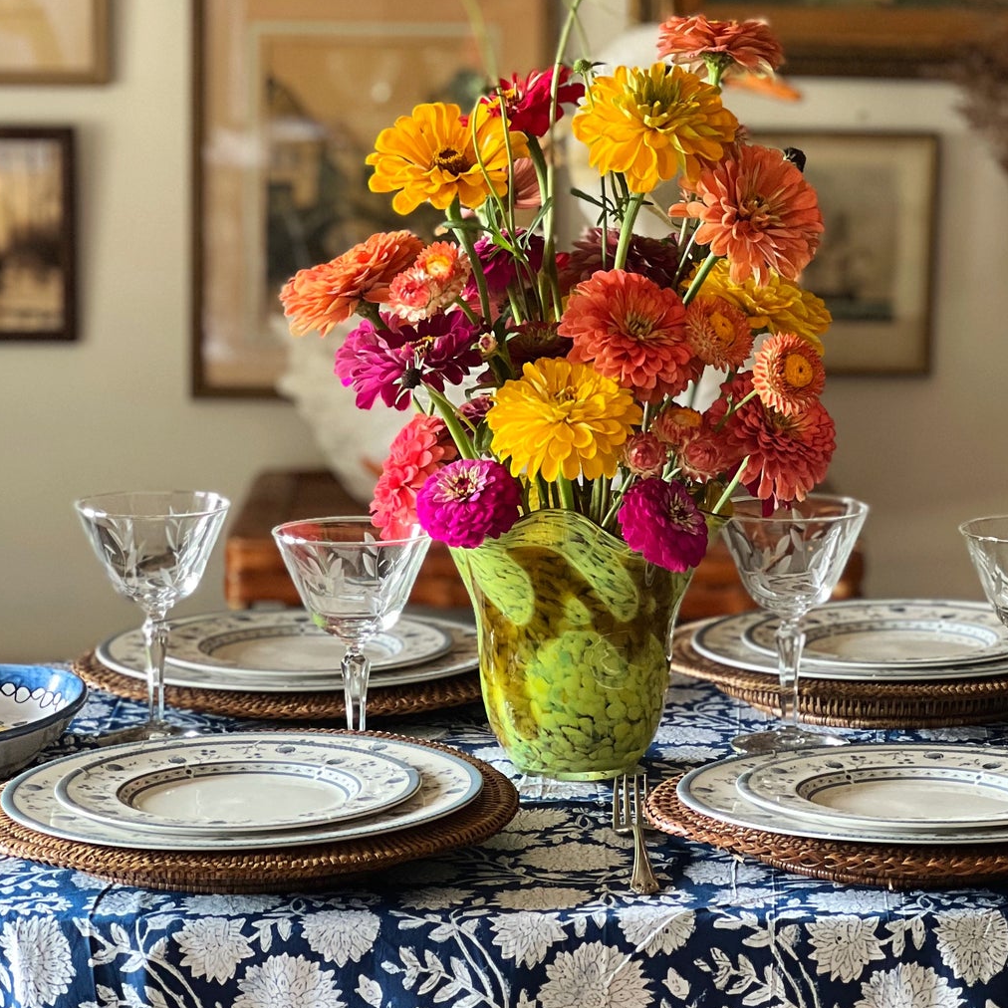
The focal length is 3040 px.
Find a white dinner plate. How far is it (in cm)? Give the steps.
Location: (82, 828)
Endpoints: (9, 817), (481, 786)
Apparent size = sqrt((481 - 9)^2 + (817 - 786)^2) = 473 px
Real size: about 27.9 cm
Depth = focal length * real size / apparent size = 3040 * 27.9 / 473 = 179.3 cm
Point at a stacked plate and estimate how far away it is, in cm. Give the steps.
Location: (239, 793)
Endpoints: (2, 801), (481, 782)
Apparent size = sqrt((481 - 2)^2 + (801 - 782)^2) = 479 px
Real size: about 28.7 cm
Depth = focal length * real size / apparent size = 3040 * 28.7 / 479 = 182.1 cm
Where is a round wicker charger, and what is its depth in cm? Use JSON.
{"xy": [257, 861], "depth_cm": 169.9}
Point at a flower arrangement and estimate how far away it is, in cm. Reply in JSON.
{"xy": [593, 302], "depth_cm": 184.8}
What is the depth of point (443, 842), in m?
1.728
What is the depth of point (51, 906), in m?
1.683
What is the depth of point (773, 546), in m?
1.946
